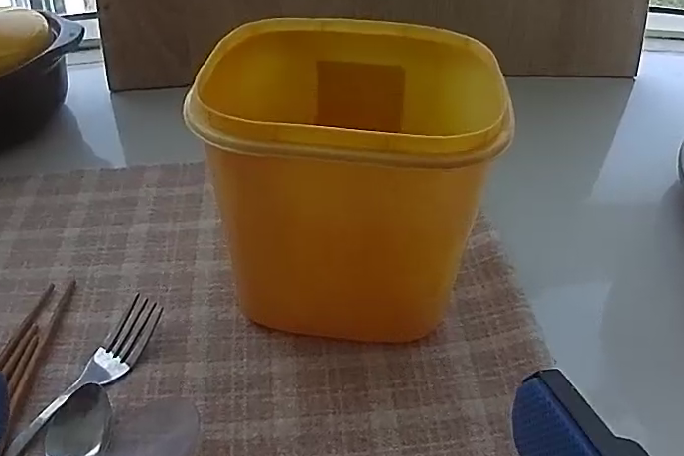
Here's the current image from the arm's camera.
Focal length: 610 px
**Question:** Where is the yellow container seen at (x=352, y=139) relative to the metal spoon seen at (x=77, y=431) in the image, left or right?
**Answer:** Right

**Question:** Which horizontal direction does the fork seen at (x=121, y=350) take toward the yellow container seen at (x=352, y=139) in this image, right or left?
**Answer:** Right

**Question:** Is the yellow container seen at (x=352, y=139) too wide for the robot's fingers, which open to 2 inches?
**Answer:** Yes

